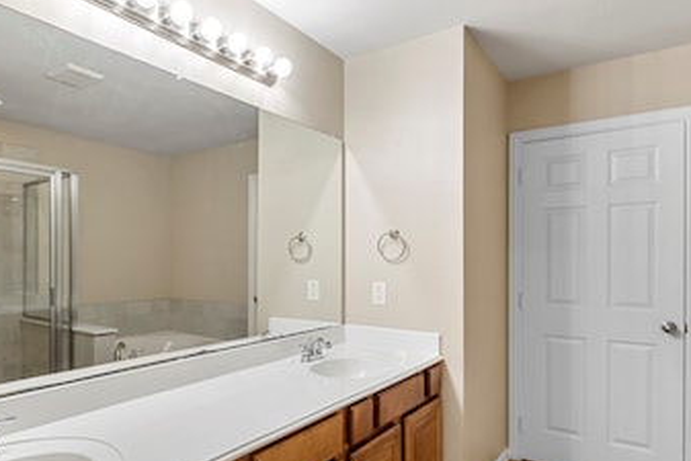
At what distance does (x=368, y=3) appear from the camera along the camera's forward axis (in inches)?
89.9

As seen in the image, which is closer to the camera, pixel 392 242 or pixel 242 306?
pixel 242 306

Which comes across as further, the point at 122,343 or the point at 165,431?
the point at 122,343

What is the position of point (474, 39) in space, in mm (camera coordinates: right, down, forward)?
(580, -920, 2730)

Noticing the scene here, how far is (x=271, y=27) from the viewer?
89.9 inches

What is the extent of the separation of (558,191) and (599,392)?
115 centimetres

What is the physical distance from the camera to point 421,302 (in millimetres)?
2586

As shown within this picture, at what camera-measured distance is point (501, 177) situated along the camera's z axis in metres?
3.27

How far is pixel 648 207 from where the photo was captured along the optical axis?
10.2ft

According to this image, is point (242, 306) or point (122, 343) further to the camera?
point (242, 306)

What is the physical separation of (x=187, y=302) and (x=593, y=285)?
2.36 meters

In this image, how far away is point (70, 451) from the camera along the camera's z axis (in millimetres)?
1088

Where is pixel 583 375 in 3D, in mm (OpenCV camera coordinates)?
(1286, 839, 3206)

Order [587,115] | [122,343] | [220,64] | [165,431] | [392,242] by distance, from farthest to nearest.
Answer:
[587,115]
[392,242]
[220,64]
[122,343]
[165,431]

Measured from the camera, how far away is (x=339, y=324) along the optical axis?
270 centimetres

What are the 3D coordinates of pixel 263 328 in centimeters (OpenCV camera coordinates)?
(-38, 45, 224)

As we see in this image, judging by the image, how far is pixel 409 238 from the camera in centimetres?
262

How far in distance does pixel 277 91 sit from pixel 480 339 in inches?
62.7

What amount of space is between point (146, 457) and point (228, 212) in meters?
1.19

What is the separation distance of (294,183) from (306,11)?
2.50 feet

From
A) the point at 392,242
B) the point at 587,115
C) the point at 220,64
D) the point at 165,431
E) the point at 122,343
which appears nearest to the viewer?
the point at 165,431

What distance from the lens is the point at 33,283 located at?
1.31 meters

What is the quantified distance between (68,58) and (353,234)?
1682 mm
